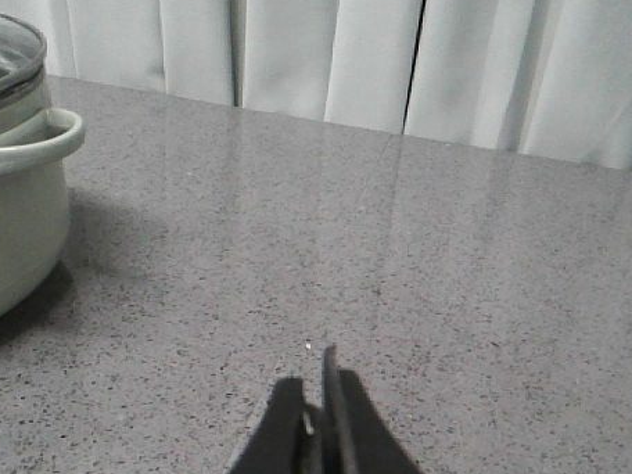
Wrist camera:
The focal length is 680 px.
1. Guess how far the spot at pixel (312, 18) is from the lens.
743mm
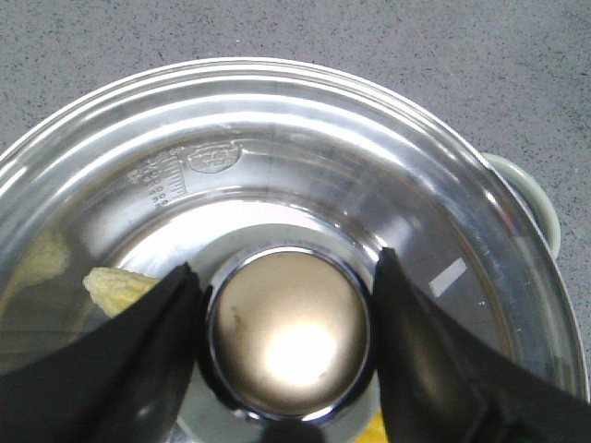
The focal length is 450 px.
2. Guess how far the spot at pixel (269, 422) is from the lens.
97mm
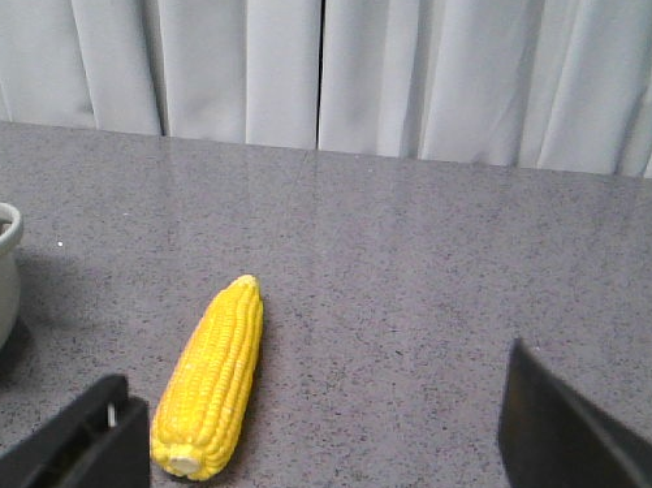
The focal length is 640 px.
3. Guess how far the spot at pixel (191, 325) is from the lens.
500mm
